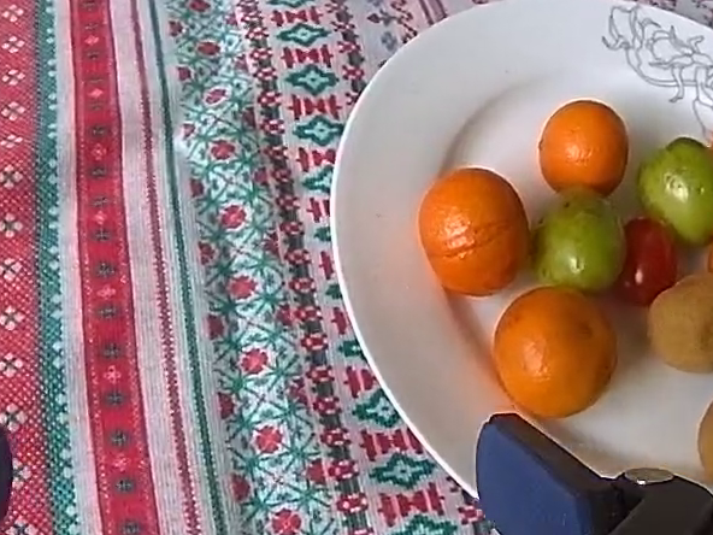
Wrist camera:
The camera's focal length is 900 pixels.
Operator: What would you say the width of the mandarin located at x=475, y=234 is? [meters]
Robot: 0.029 meters
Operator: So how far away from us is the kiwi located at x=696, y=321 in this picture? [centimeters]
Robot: 21.8 centimeters
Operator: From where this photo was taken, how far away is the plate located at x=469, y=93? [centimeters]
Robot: 28.0 centimeters
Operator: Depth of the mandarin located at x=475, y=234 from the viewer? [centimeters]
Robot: 22.7 centimeters
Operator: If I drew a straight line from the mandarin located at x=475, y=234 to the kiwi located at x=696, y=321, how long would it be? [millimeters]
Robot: 66 millimeters
